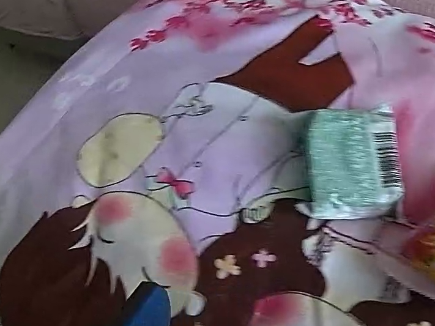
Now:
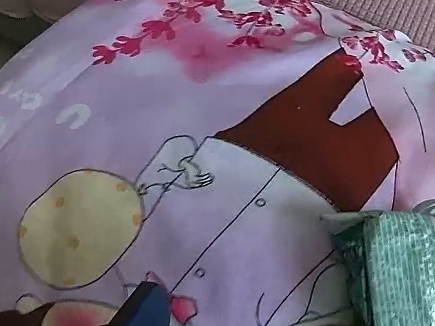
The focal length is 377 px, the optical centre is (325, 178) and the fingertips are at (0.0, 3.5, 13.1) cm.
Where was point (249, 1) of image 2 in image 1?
out of view
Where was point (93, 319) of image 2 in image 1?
[122, 204]
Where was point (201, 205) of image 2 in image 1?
[202, 124]
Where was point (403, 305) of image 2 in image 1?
[337, 171]
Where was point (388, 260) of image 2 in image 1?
[323, 139]
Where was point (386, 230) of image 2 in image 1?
[322, 118]
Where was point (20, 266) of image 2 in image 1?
[76, 178]
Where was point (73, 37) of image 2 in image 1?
[116, 35]
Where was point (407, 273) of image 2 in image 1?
[340, 148]
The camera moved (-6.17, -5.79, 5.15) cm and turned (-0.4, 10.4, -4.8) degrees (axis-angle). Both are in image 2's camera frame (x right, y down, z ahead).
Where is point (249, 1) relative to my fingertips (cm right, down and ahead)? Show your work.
Same point in image 1: out of view, so can't triangulate
Depth ≈ 27.0 cm
Right of the camera ≈ -6.0 cm
Down from the camera ≈ -14.0 cm
Offset = (right, down, depth) - fingertips = (-6.0, -14.0, 27.0) - (0.0, 3.5, 13.1) = (-6.0, -17.5, 13.9) cm
Between the fingers? no
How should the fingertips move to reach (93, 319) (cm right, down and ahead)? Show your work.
Same point in image 1: (122, 204)
Lens distortion: too large to triangulate
Depth ≈ 13.0 cm
Right of the camera ≈ -9.9 cm
Down from the camera ≈ 6.0 cm
Offset = (right, down, depth) - fingertips = (-9.9, 6.0, 13.0) - (0.0, 3.5, 13.1) = (-9.9, 2.5, -0.1) cm
Between the fingers? no
